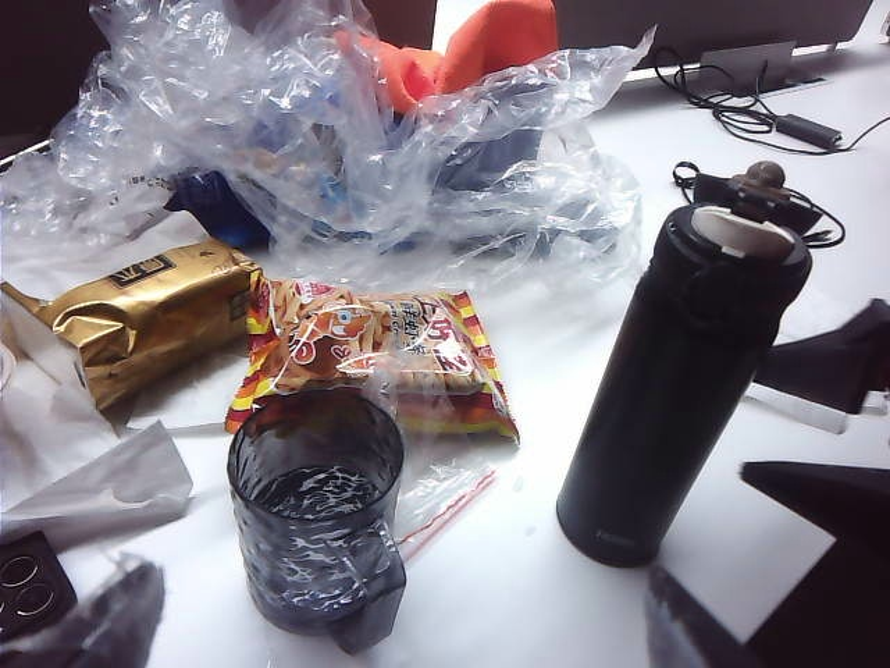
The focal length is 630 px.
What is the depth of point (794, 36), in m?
1.401
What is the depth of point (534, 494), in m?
0.397
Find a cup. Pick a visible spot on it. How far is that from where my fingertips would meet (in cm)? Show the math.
Where the fingertips would meet: at (395, 588), depth ≈ 9.5 cm
Cup: at (316, 458), depth ≈ 33.2 cm
Forward = object depth − fingertip depth = 33.2 − 9.5 = 23.7 cm
Right of the fingertips ≈ -6.5 cm
Down from the fingertips ≈ 2.7 cm
Straight-line distance = √(forward² + right² + down²) = √(23.7² + (-6.5)² + 2.7²) = 24.7 cm
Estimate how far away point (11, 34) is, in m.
0.525
